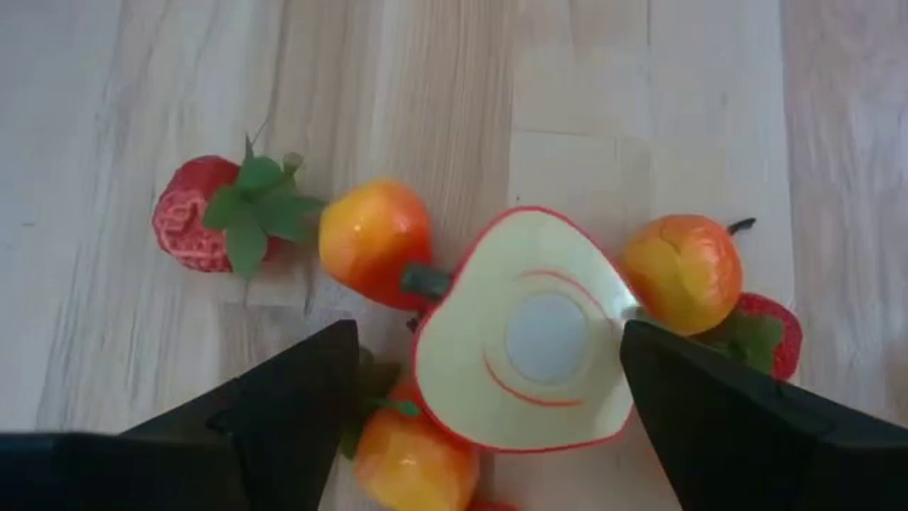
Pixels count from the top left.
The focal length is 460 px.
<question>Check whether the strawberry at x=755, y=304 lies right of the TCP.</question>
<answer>yep</answer>
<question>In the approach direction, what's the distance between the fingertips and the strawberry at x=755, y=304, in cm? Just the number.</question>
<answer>1.4</answer>
